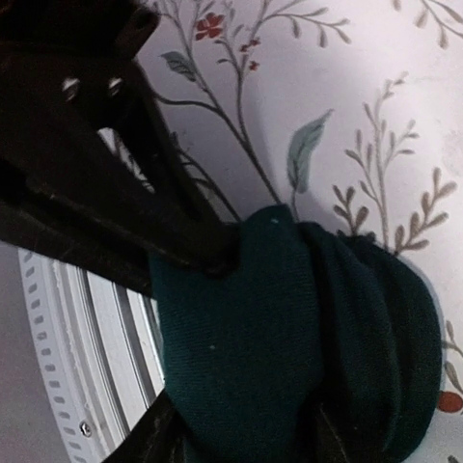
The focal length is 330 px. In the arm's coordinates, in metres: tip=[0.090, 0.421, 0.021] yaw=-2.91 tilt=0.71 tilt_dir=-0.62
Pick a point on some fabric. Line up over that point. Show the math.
Fabric: pixel (318, 311)
Where the gripper would land: (244, 397)
Gap right in the image ~ 0.025 m
Gap up in the image ~ 0.031 m
Image right, in the arm's axes = (cos(yaw), sin(yaw)) = (cos(-2.91), sin(-2.91)) = (-0.973, -0.230)
Image up, in the arm's axes = (-sin(yaw), cos(yaw)) = (0.230, -0.973)
Move = gap right * image right + gap up * image up = 0.025 * (-0.973, -0.230) + 0.031 * (0.230, -0.973) = (-0.017, -0.036) m
Goal = tip + move = (0.090, 0.421) + (-0.017, -0.036) = (0.073, 0.385) m
Length of the move = sqrt((-0.017)**2 + (-0.036)**2) = 0.040 m
Lined up before moving (within 0.02 m)? 0.040 >= 0.02, so no
